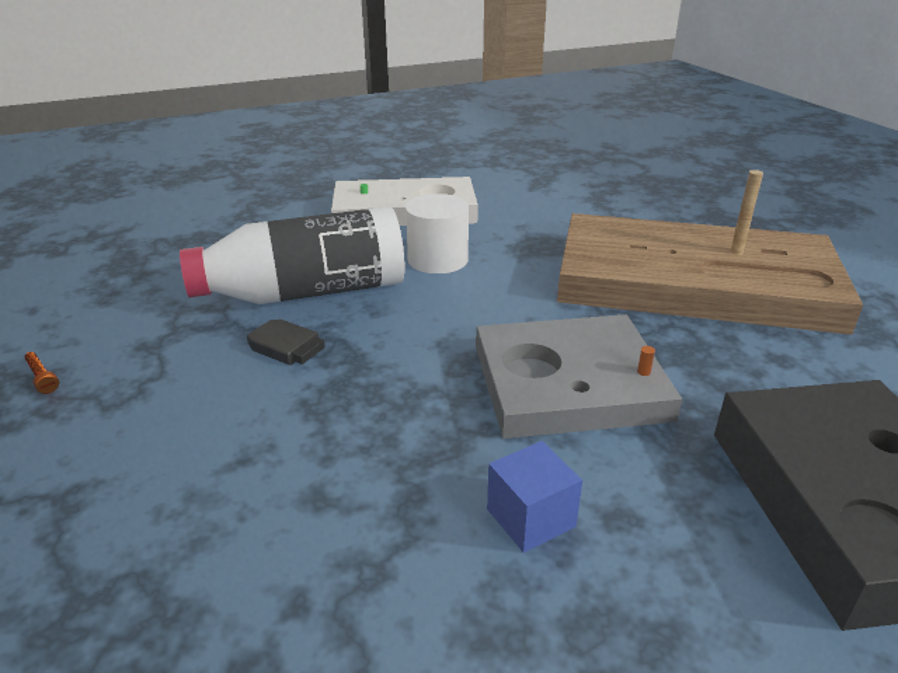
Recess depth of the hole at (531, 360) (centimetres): 1 cm
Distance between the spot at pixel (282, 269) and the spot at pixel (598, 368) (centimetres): 20 cm
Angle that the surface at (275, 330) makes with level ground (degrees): 1°
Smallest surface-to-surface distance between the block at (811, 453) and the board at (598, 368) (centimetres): 2 cm
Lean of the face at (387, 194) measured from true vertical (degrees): 90°
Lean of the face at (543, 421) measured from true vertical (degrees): 0°
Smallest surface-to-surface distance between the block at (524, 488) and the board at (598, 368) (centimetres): 3 cm
